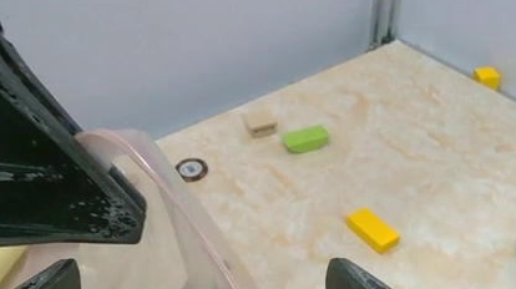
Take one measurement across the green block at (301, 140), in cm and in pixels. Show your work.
True size: about 5.2 cm
Opposite edges: (285, 145), (327, 134)
Apparent size = sqrt((327 - 285)^2 + (145 - 134)^2) = 43 px
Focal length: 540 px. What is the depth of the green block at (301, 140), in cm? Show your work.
Distance = focal length * true size / apparent size = 540 * 5.2 / 43 = 65.3 cm
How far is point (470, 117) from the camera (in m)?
0.66
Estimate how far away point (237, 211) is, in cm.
57.9
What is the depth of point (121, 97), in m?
0.70
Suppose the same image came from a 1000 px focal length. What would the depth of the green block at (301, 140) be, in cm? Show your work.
Distance = focal length * true size / apparent size = 1000 * 5.2 / 43 = 120.9 cm
